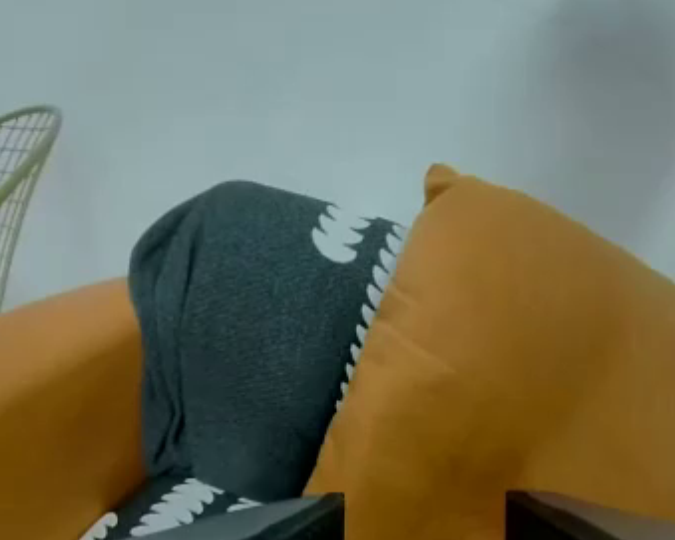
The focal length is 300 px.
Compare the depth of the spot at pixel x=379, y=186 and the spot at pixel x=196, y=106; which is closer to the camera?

The spot at pixel x=379, y=186, I think.

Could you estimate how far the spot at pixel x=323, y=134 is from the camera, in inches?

The camera is 13.2 in from the spot at pixel x=323, y=134.

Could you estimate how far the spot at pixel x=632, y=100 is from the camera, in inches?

9.0 in from the camera.

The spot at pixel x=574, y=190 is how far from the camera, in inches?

Roughly 10.3 in from the viewpoint.

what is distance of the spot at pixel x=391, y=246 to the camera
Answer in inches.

Roughly 11.0 in from the viewpoint.

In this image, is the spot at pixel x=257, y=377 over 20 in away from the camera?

no

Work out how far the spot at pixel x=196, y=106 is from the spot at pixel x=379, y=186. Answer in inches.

Estimated: 10.1 in.

